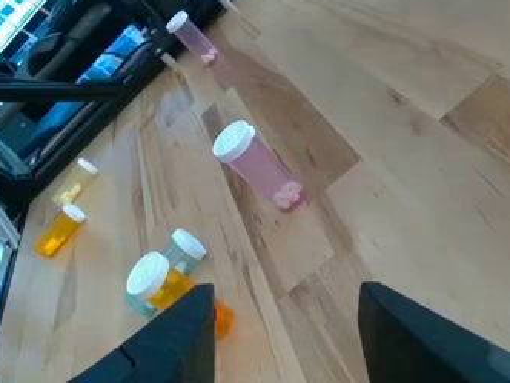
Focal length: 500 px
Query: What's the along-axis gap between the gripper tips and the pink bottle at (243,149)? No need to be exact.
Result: 18 cm
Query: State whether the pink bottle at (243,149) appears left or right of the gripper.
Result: left
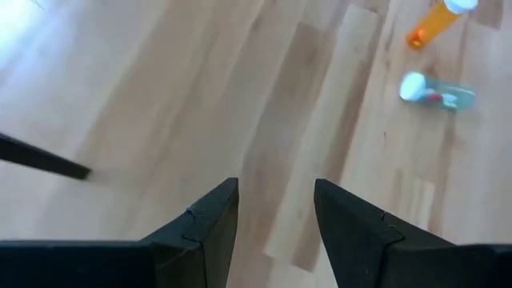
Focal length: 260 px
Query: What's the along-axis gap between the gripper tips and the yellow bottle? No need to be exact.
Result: 19 cm
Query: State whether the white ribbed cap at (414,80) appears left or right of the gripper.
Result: right
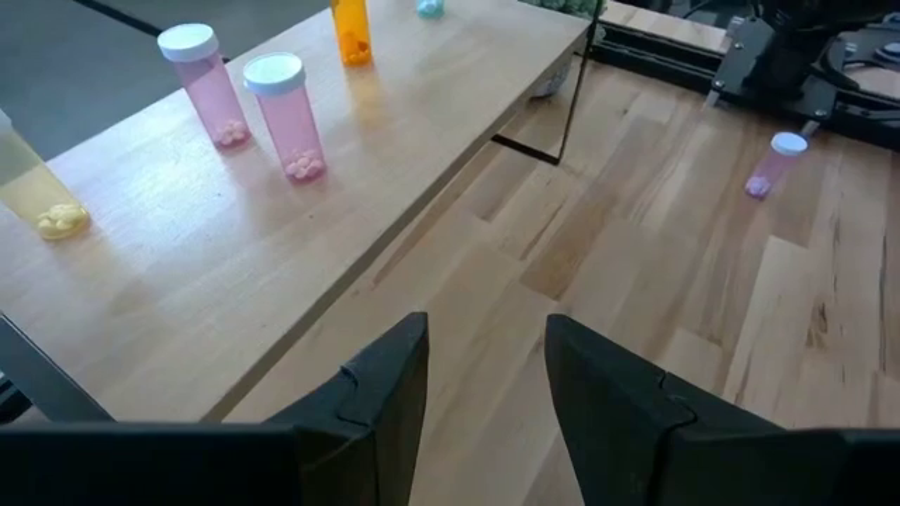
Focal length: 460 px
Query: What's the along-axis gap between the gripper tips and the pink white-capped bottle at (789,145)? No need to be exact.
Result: 32 cm
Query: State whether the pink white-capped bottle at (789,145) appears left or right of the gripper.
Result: right
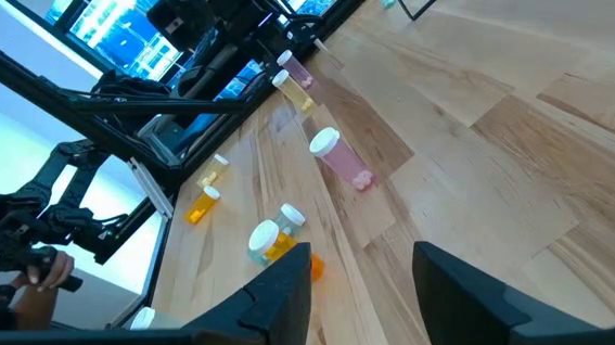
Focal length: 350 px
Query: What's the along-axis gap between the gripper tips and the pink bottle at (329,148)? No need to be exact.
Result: 18 cm
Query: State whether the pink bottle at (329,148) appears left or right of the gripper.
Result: left
